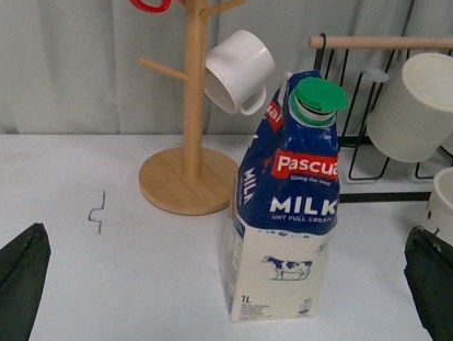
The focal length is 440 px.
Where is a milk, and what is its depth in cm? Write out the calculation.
Pixel: (283, 197)
Edges: (235, 186), (337, 210)
Span in pixels = √((337 − 235)² + (210 − 186)²) = 105 px
True span ≈ 7.6 cm
Depth = focal length × true span / span in pixels = 440 × 7.6 / 105 = 31.8 cm
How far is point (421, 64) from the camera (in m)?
0.437
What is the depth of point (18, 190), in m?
0.521
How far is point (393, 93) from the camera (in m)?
0.445
